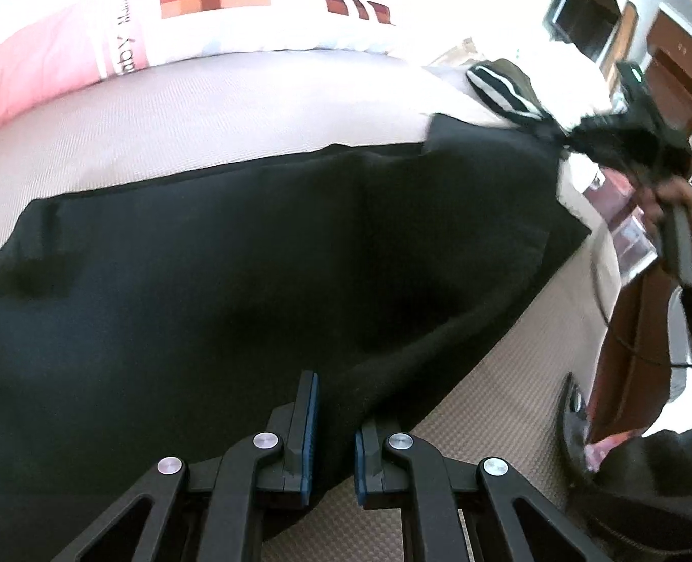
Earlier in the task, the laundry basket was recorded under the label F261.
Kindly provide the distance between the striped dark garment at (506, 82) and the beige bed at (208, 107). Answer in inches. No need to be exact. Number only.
30
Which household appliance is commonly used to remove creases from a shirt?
A clothes iron
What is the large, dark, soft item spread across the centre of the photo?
A black cloth garment
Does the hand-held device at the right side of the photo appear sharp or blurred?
Blurred
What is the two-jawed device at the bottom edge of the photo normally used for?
It is normally used for grasping and holding objects.
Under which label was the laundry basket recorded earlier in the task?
The laundry basket was recorded under the label F261.
